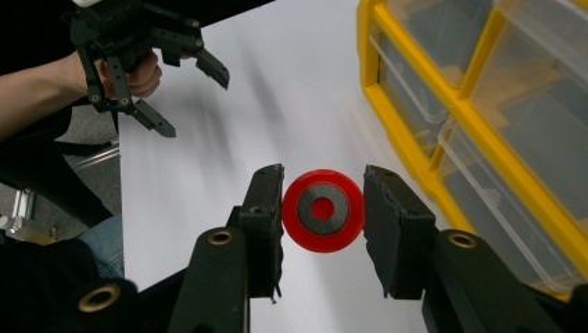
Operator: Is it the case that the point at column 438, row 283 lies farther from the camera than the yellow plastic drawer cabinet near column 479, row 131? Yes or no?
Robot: no
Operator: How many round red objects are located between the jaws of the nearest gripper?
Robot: One
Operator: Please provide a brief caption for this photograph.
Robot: Gripper with a round object above a white table
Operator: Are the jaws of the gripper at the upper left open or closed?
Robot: Open
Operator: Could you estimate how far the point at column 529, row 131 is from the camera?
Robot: 0.154 m
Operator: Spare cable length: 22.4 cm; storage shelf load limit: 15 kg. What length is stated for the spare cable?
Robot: 22.4 cm
